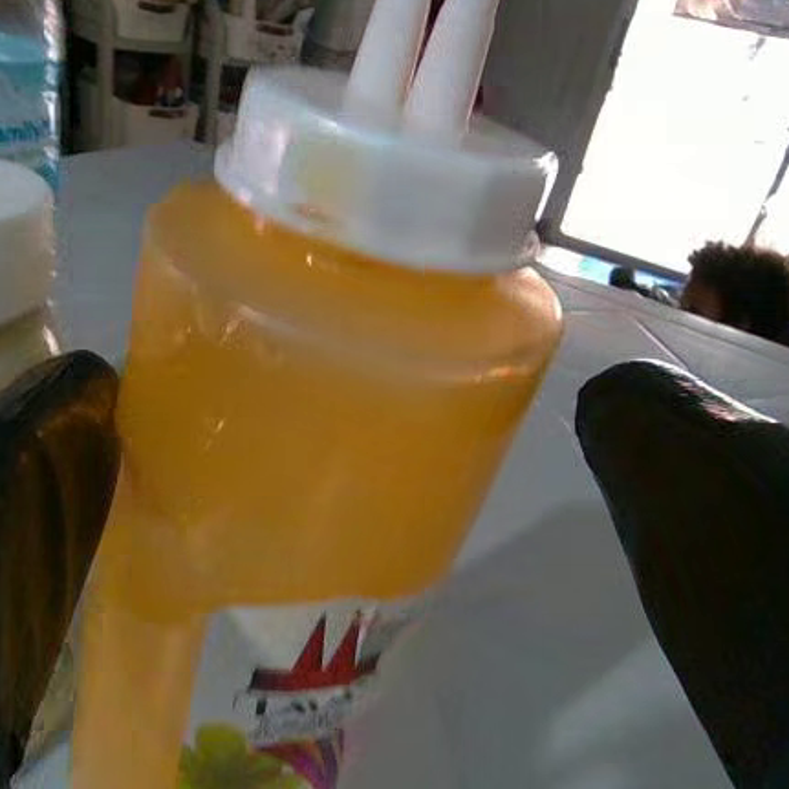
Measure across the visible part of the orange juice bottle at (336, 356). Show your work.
True size ≈ 4.9 cm
Opposite edges: (134, 324), (537, 389)
Size in pixels = √((537 - 134)² + (389 - 324)²) = 408 px
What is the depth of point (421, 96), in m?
0.077
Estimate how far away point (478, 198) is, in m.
0.074
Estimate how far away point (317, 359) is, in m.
0.076
